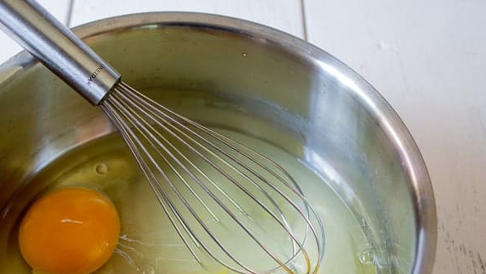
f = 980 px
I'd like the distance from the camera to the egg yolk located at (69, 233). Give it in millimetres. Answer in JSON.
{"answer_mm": 356}
